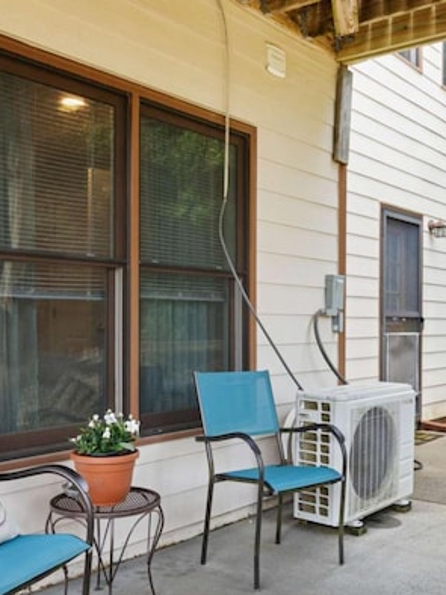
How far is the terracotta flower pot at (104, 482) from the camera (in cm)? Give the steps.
Opposite edges: (70, 456), (138, 456)
Physical span ≈ 25.8 cm
Apparent span = 138 − 70 = 68 px
Focal length ≈ 630 px
Distance from the camera = focal length × physical span / apparent span = 630 × 25.8 / 68 = 239.0 cm
